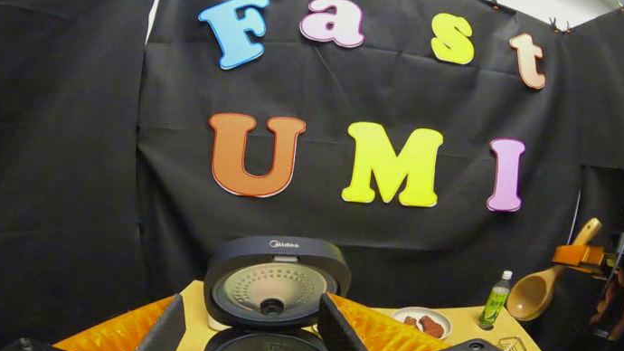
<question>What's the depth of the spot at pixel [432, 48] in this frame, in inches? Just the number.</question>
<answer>34.0</answer>
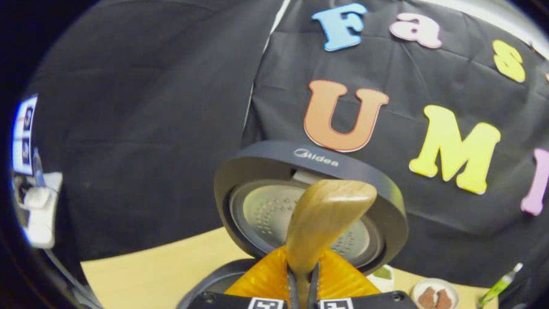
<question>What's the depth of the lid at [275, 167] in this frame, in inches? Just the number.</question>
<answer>5.9</answer>
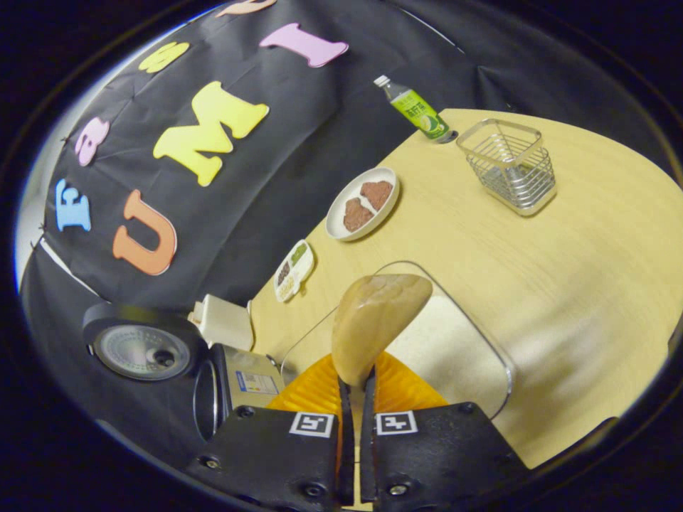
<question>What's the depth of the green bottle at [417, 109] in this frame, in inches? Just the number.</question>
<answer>13.4</answer>
